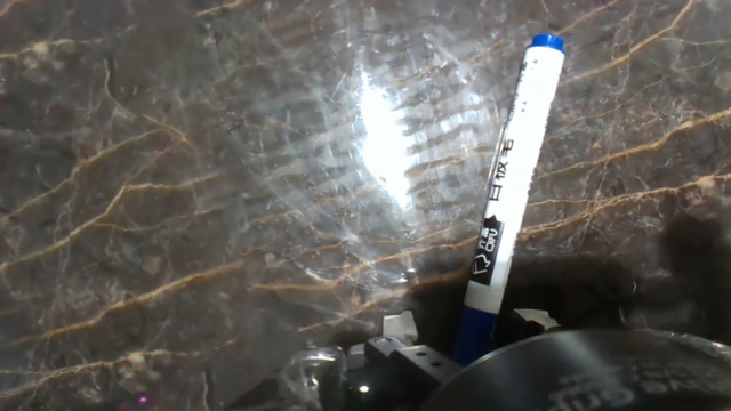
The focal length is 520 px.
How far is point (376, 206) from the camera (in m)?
0.222
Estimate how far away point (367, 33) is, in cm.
22.2
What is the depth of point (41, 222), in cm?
23.2
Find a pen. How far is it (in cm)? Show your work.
Pixel: (523, 130)
Endpoints: (487, 195), (525, 204)
Span in the image = sqrt((525 - 487)^2 + (204 - 195)^2) = 39 px
Physical span ≈ 1.5 cm
Distance = focal length * physical span / span in the image = 520 * 1.5 / 39 = 20.0 cm
